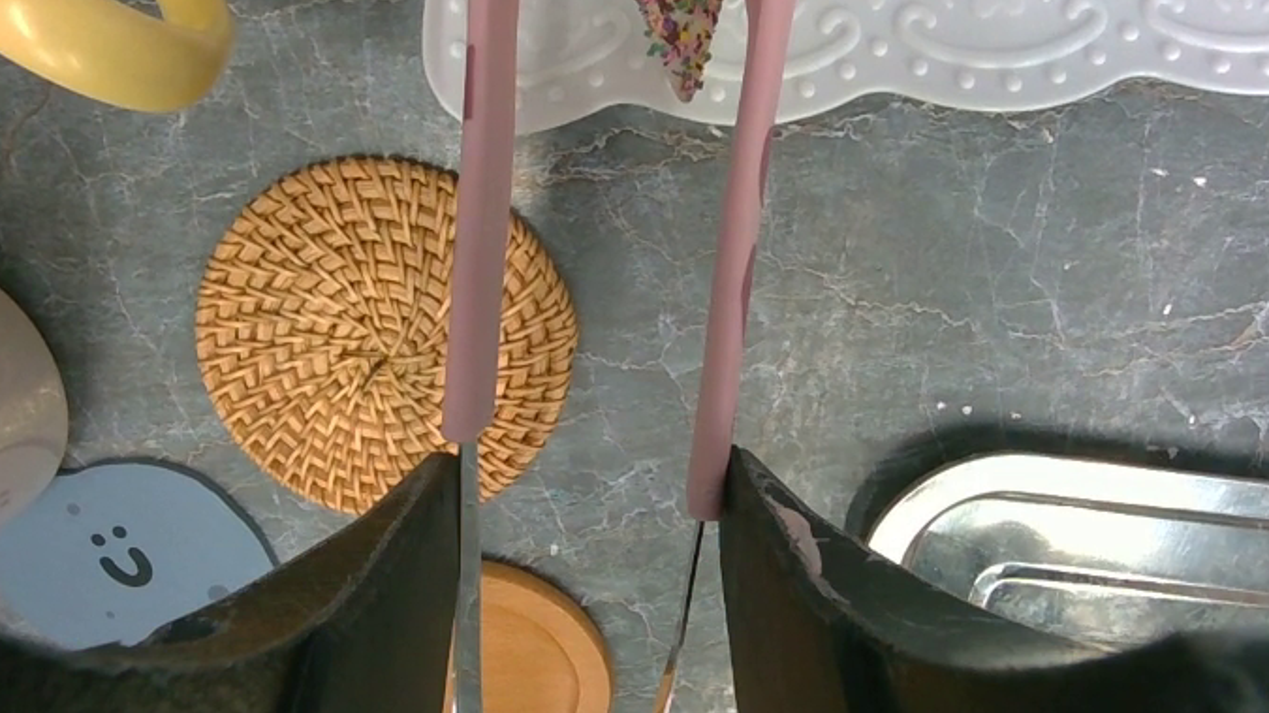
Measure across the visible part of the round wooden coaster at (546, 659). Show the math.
Actual span ≈ 3.9 cm
Edges: (484, 679), (612, 675)
Span in the image = √((612 - 484)² + (679 - 675)²) = 128 px
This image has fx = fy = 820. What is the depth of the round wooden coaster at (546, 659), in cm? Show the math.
Depth = focal length × actual span / span in the image = 820 × 3.9 / 128 = 25.0 cm
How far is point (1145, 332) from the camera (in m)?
0.211
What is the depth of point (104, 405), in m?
0.223
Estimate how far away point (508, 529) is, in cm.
23.6
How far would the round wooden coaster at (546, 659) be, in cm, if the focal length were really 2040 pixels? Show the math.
Depth = focal length × actual span / span in the image = 2040 × 3.9 / 128 = 62.2 cm
